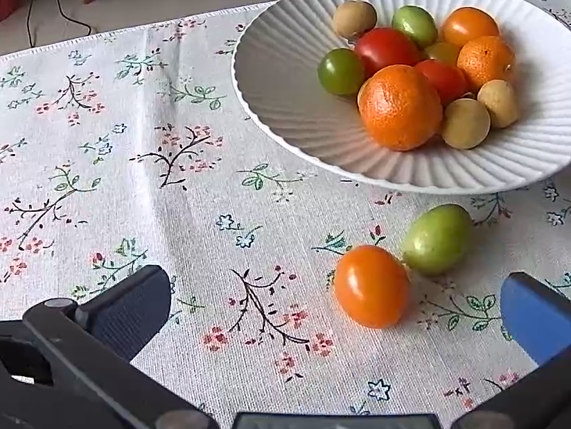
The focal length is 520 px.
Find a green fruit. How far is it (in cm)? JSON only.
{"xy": [436, 239], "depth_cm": 21.4}
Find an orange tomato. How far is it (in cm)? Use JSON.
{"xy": [371, 285], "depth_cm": 19.4}
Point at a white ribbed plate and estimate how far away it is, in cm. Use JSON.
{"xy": [560, 69], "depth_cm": 28.2}
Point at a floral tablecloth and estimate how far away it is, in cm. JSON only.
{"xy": [75, 166], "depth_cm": 26.9}
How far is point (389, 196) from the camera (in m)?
0.256
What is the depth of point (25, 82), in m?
0.328
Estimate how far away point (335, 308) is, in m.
0.213
